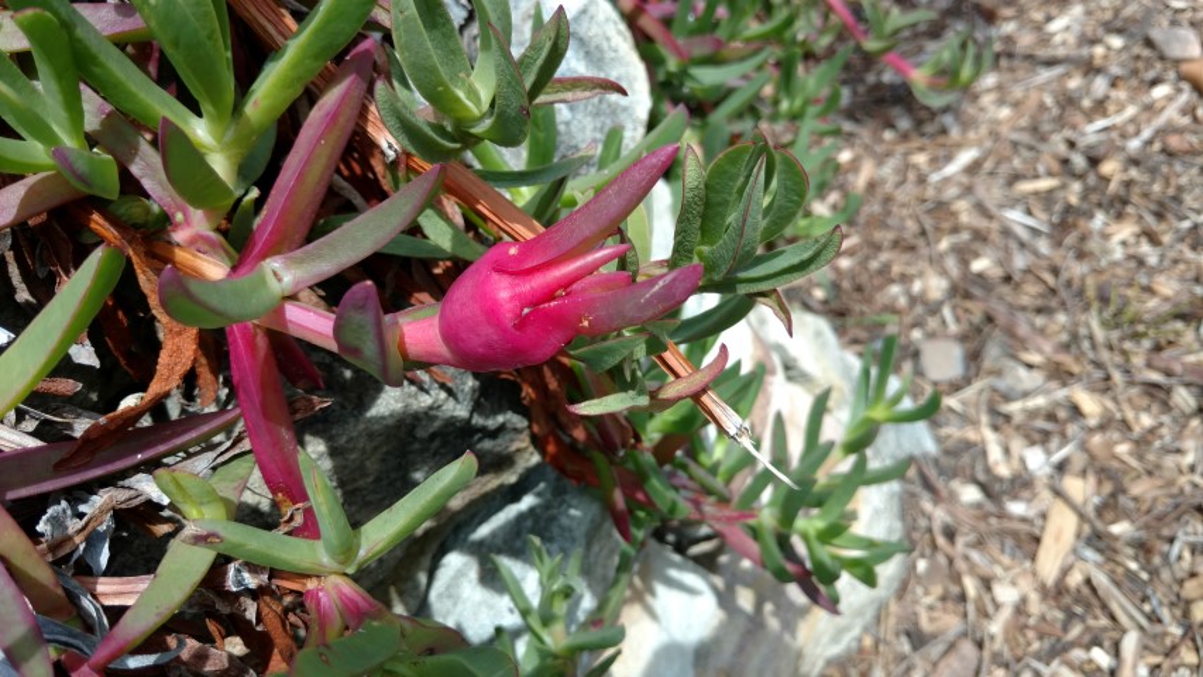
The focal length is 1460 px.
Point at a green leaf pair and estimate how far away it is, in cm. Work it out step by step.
Location: (333, 526)
Edges: (184, 540), (474, 476)
Size in the image = √((474 − 184)² + (540 − 476)²) = 297 px
True size ≈ 6.9 cm
Depth = focal length × true size ÷ size in the image = 1460 × 6.9 ÷ 297 = 33.9 cm
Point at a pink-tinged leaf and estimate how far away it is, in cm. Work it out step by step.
Location: (310, 162)
Edges: (237, 272), (373, 41)
Size in the image = √((373 − 237)² + (272 − 41)²) = 268 px
True size ≈ 6.5 cm
Depth = focal length × true size ÷ size in the image = 1460 × 6.5 ÷ 268 = 35.4 cm
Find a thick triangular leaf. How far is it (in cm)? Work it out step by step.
Location: (55, 74)
Edges: (35, 10), (78, 147)
Size in the image = √((78 − 35)² + (147 − 10)²) = 144 px
True size ≈ 3.2 cm
Depth = focal length × true size ÷ size in the image = 1460 × 3.2 ÷ 144 = 32.4 cm
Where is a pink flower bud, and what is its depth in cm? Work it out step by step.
Location: (550, 288)
Edges: (409, 358), (674, 155)
Size in the image = √((674 − 409)² + (358 − 155)²) = 334 px
True size ≈ 7.2 cm
Depth = focal length × true size ÷ size in the image = 1460 × 7.2 ÷ 334 = 31.5 cm
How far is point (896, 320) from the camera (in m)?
0.726
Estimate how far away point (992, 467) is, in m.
0.677
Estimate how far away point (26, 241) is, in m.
0.373
